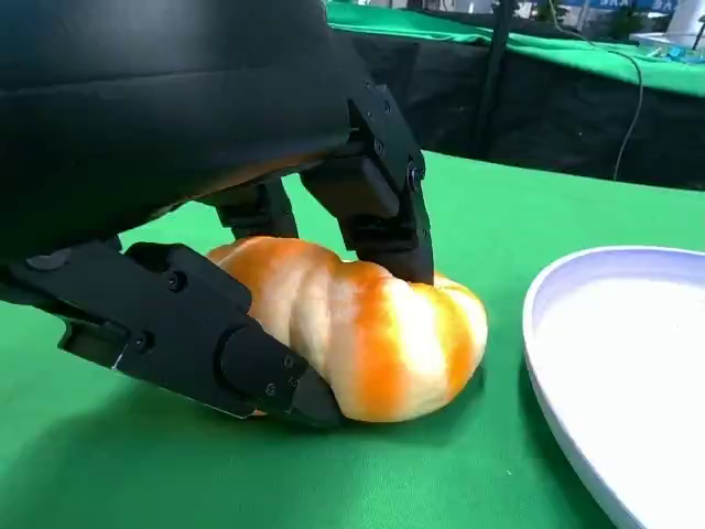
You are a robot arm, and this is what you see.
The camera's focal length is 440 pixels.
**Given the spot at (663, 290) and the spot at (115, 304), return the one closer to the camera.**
the spot at (115, 304)

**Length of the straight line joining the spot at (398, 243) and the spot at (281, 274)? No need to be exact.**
41 mm

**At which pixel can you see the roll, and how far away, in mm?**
(384, 335), 122 mm

